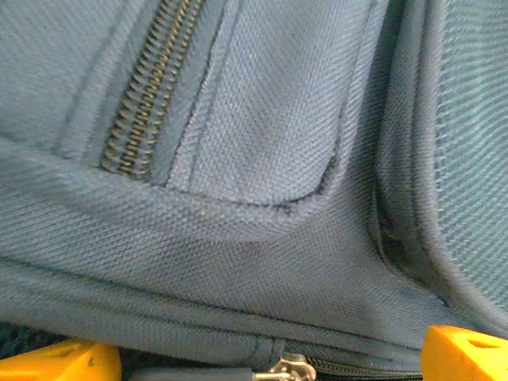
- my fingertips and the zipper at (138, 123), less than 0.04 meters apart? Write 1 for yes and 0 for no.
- 0
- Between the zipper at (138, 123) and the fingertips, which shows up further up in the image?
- the zipper at (138, 123)
